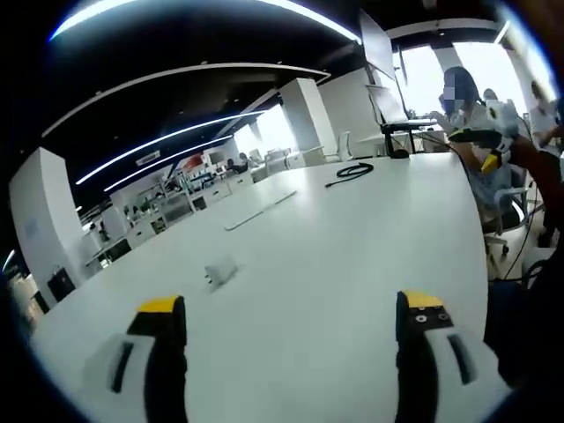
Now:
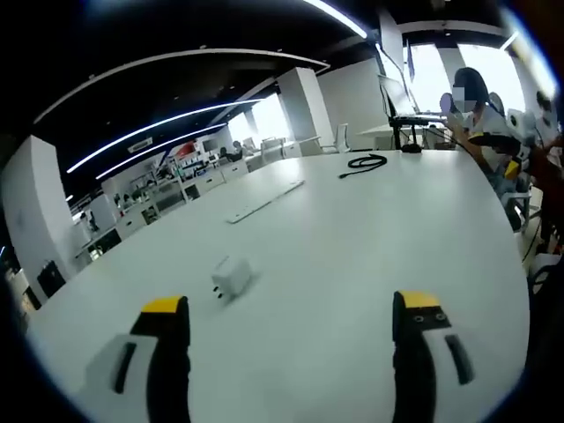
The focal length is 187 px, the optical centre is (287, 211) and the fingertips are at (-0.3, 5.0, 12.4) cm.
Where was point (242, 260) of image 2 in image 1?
[229, 255]
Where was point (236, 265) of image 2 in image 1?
[223, 258]
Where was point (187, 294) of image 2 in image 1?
[182, 294]
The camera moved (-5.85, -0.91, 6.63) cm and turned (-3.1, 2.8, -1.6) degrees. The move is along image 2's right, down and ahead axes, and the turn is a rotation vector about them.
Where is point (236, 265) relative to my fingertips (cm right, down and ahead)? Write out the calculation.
Match in image 1: (223, 258)
Lens distortion: too large to triangulate
Estimated depth ≈ 22.6 cm
Right of the camera ≈ -6.5 cm
Down from the camera ≈ 7.0 cm
From the fingertips = (right, down, depth) - fingertips = (-6.5, 7.0, 22.6) - (-0.3, 5.0, 12.4) = (-6.2, 2.0, 10.2) cm
If I closed now, would that point be between the fingertips? no
